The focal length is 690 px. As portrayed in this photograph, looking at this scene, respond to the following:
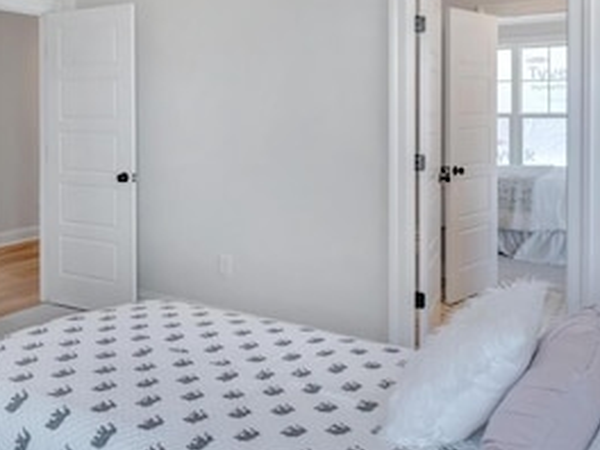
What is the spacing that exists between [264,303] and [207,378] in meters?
2.22

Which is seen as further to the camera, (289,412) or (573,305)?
(573,305)

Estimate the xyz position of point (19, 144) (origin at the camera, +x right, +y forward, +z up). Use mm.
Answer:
(-2849, 6622, 806)

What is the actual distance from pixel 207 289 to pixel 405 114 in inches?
66.0

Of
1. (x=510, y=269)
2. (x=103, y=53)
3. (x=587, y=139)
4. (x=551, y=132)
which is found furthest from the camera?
(x=551, y=132)

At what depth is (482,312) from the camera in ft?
5.78

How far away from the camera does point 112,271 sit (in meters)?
4.45

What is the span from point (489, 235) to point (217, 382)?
341cm

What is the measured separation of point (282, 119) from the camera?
3.95 metres

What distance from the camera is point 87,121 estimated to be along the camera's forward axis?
440 centimetres

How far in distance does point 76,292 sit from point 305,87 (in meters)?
2.12

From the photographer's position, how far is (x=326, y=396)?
1897 mm

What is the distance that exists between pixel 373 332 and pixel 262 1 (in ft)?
6.40

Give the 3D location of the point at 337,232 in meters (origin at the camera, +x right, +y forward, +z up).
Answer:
(0.19, 3.89, -0.03)

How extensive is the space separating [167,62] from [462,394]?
10.6 feet

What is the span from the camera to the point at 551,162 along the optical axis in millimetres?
7064

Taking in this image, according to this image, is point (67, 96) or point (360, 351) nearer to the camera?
point (360, 351)

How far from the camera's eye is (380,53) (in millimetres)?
3621

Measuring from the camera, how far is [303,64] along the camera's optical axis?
12.6ft

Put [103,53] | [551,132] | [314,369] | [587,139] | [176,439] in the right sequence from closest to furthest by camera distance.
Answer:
1. [176,439]
2. [314,369]
3. [587,139]
4. [103,53]
5. [551,132]

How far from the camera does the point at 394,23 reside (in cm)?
353

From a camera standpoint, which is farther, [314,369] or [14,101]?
[14,101]

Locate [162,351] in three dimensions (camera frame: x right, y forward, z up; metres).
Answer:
(-0.43, 2.14, -0.38)
